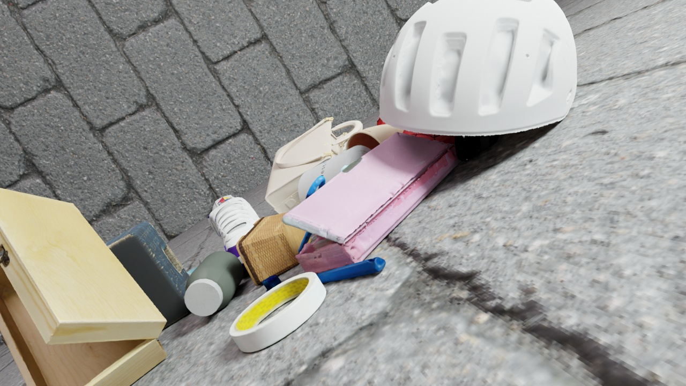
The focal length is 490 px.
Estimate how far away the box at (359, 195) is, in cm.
56.0
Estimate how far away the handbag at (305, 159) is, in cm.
91.2
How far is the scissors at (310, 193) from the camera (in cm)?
60.7
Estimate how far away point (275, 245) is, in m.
0.62
